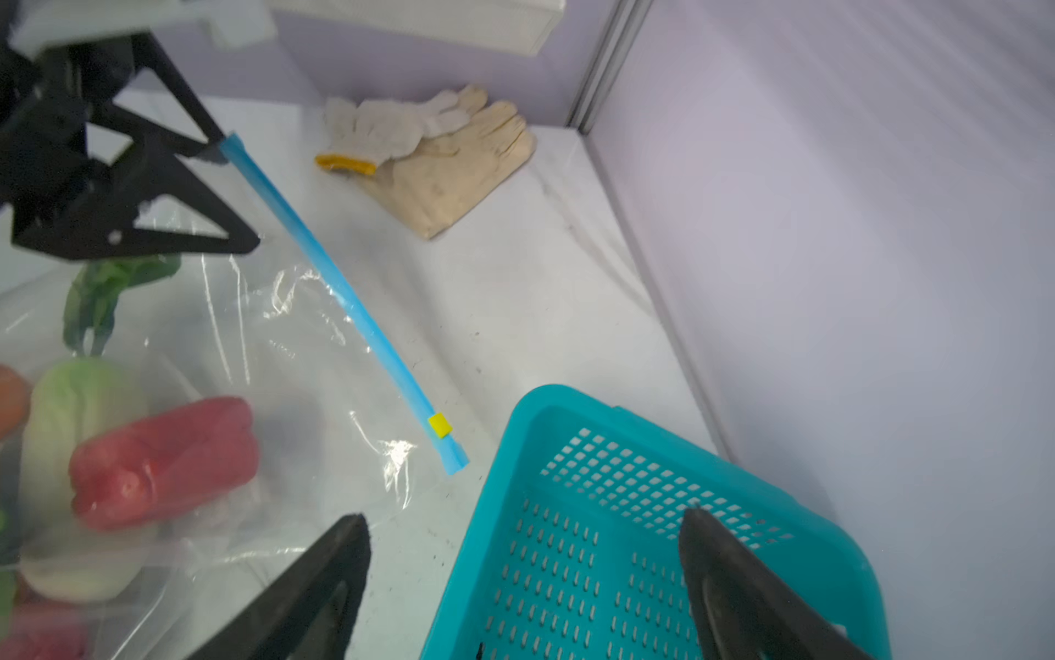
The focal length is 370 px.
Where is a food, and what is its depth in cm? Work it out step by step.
Position in the image: (170, 461)
Edges: (148, 418), (179, 514)
Span in pixels = sqrt((179 - 148)^2 + (514 - 418)^2) = 101 px
True span ≈ 5.3 cm
Depth = focal length * true span / span in pixels = 370 * 5.3 / 101 = 19.4 cm
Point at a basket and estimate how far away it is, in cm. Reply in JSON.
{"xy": [566, 585], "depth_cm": 28.0}
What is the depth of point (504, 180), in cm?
46.6
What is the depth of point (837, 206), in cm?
29.1
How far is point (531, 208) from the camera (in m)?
0.46
